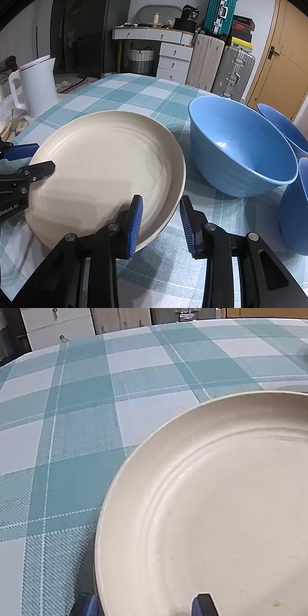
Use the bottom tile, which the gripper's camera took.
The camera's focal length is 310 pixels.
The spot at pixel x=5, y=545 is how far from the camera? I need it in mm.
208

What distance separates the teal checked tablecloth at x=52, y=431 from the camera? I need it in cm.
32.2

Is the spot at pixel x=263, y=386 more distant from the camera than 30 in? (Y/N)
N.

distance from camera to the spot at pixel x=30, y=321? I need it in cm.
173.9

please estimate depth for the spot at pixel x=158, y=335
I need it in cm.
53.7

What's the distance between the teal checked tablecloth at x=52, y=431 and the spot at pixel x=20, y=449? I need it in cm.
4.0

